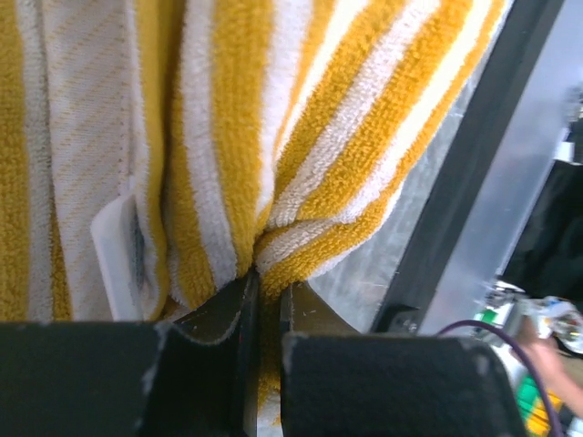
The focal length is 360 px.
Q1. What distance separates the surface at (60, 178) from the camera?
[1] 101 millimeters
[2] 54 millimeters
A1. [1] 101 millimeters

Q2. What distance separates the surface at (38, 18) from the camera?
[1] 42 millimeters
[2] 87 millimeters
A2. [2] 87 millimeters

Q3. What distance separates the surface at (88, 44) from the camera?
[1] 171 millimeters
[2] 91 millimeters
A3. [2] 91 millimeters

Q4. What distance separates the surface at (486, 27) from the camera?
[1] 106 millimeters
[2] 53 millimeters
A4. [1] 106 millimeters

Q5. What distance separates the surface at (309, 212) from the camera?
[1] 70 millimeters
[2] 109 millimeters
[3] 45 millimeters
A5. [2] 109 millimeters

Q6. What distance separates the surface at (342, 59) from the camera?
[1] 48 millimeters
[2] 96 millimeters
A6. [2] 96 millimeters

